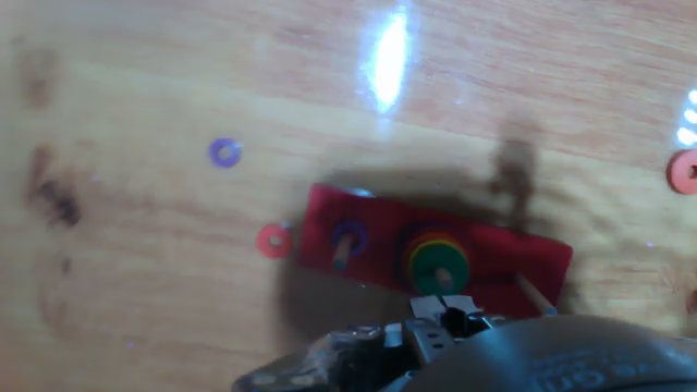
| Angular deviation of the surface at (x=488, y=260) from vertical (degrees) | 87 |
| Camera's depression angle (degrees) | 82 |
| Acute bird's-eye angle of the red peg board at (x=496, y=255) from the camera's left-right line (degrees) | 12 |
